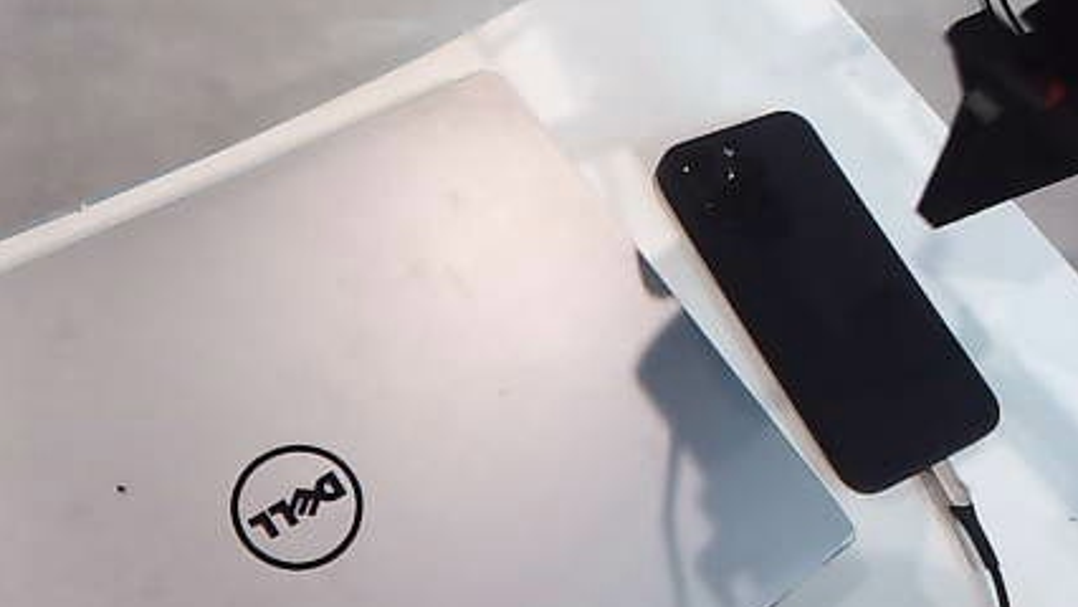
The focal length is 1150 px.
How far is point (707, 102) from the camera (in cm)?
50.8
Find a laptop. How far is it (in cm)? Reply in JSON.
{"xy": [358, 433], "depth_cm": 37.4}
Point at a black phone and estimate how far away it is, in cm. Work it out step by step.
Position in the image: (876, 370)
Edge pixels: (722, 133), (932, 461)
Size in pixels = √((932 − 722)² + (461 − 133)²) = 389 px
Real size ≈ 16.0 cm
Distance from the camera = focal length × real size ÷ size in pixels = 1150 × 16.0 ÷ 389 = 47.3 cm
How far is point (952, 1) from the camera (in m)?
1.656
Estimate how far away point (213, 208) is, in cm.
39.5
